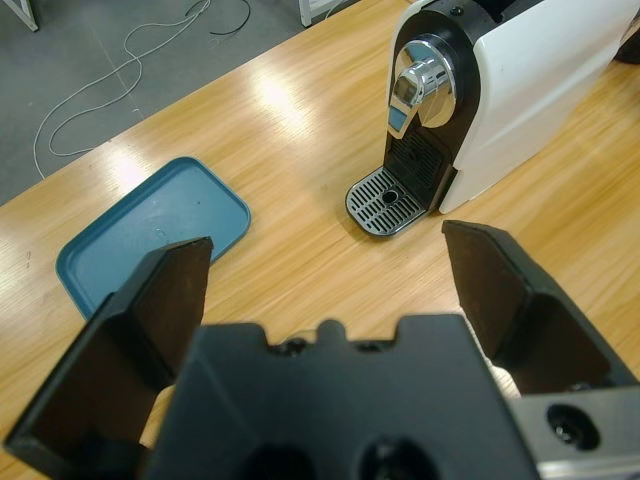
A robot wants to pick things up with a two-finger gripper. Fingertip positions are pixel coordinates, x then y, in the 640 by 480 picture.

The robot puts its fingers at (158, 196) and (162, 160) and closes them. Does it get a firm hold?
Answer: Yes

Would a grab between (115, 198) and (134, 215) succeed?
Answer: Yes

